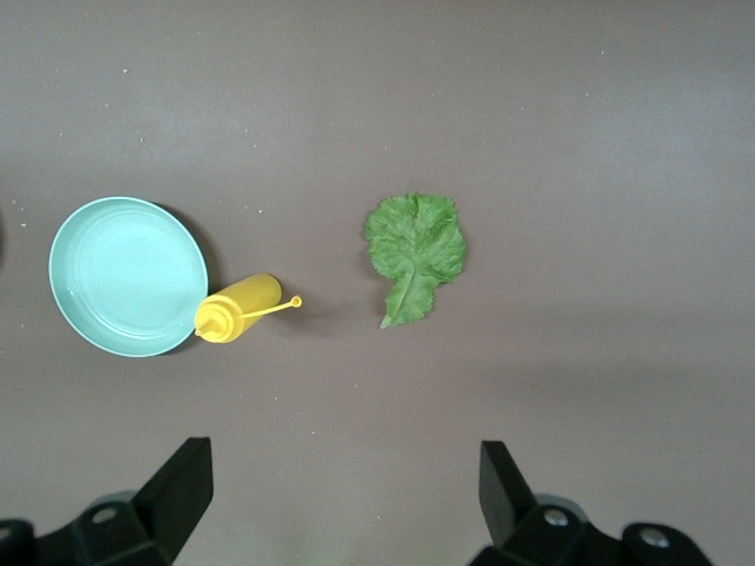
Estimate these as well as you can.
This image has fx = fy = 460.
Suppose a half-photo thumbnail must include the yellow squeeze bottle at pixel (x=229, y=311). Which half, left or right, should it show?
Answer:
Left.
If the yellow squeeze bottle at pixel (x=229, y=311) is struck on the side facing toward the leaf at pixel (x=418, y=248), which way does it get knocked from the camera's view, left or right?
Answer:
Left.
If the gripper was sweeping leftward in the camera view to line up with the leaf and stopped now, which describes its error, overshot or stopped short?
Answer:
Overshot.
